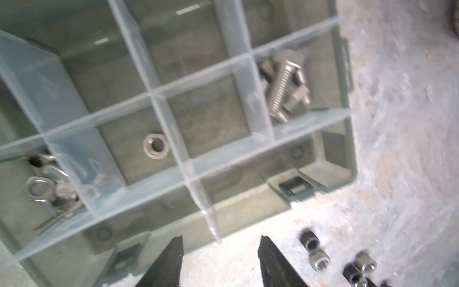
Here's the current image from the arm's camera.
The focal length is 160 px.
(1) Which way is the black nut near (309,240) from the fingertips, left or right, and how far? [inches] Reply in plain English.
Solution: The left-right offset of the black nut near (309,240) with respect to the end effector is 4.7 in right.
(2) How far away from the fingertips is the silver nut near (319,259)? [inches] Reply in plain English.
Solution: The distance separating the silver nut near (319,259) from the fingertips is 8.3 in.
(3) Determine the axial distance between the fingertips and the black nut near (309,240). [inches] Reply in plain English.
Solution: The along-axis distance from the fingertips to the black nut near (309,240) works out to 3.1 in.
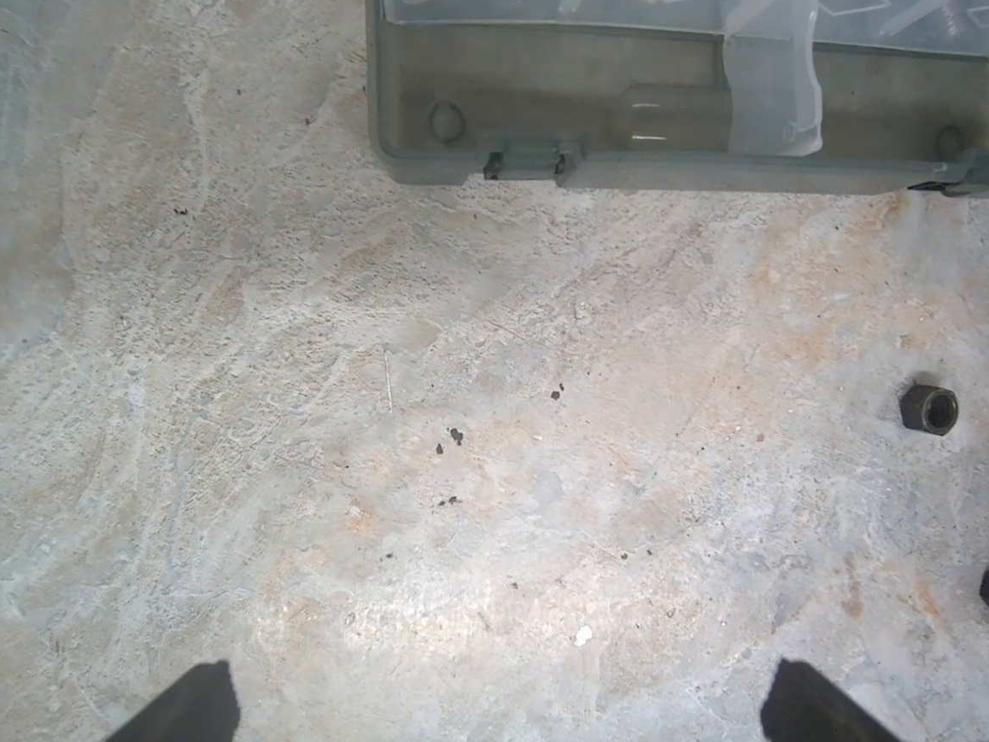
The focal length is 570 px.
(4) Which way is the translucent grey-green plastic organizer case near (782,58) from the fingertips, left or right, and how far? [inches] Reply in plain English.
Solution: The left-right offset of the translucent grey-green plastic organizer case near (782,58) with respect to the end effector is 4.2 in right.
(5) How far away from the fingertips is the black nut near (931,410)? [inches] Reply in plain English.
Solution: The distance separating the black nut near (931,410) from the fingertips is 10.9 in.
(6) Determine the axial distance between the fingertips and the translucent grey-green plastic organizer case near (782,58). [inches] Reply in plain English.
Solution: The along-axis distance from the fingertips to the translucent grey-green plastic organizer case near (782,58) works out to 6.8 in.
